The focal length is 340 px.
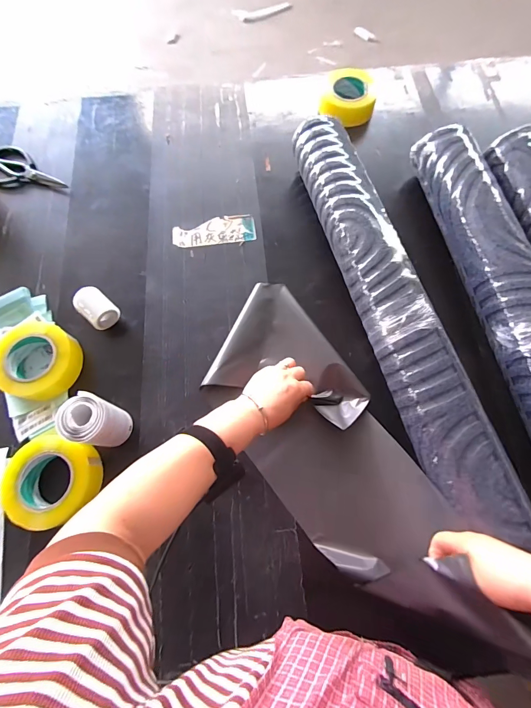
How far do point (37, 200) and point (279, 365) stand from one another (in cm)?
64.7

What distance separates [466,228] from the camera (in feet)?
1.976

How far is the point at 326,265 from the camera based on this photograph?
0.681 meters

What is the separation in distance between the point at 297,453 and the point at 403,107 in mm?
850

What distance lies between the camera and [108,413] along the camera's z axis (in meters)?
0.489

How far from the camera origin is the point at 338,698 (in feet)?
0.770

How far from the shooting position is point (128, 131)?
0.794 metres

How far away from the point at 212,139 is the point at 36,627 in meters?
0.881

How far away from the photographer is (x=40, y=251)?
68.5 centimetres

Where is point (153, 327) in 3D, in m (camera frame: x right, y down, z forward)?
(-0.207, -0.048, 0.620)

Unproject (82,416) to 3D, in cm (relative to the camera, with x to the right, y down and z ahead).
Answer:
(-26.0, 8.8, 47.8)

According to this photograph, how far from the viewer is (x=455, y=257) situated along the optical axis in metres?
0.623

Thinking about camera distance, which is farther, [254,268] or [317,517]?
[254,268]

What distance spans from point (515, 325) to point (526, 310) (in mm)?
26

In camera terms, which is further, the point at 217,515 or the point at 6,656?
the point at 217,515

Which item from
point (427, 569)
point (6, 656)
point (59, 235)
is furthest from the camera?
point (59, 235)

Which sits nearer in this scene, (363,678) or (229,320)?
(363,678)

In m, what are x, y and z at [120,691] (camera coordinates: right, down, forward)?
(-0.088, 0.205, 0.204)

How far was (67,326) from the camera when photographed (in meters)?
0.629

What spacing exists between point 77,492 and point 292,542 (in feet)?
1.074

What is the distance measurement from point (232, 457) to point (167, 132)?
768 millimetres

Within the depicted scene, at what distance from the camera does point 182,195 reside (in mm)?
723

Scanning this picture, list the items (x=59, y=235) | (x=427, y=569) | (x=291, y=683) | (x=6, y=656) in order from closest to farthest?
(x=6, y=656), (x=291, y=683), (x=427, y=569), (x=59, y=235)
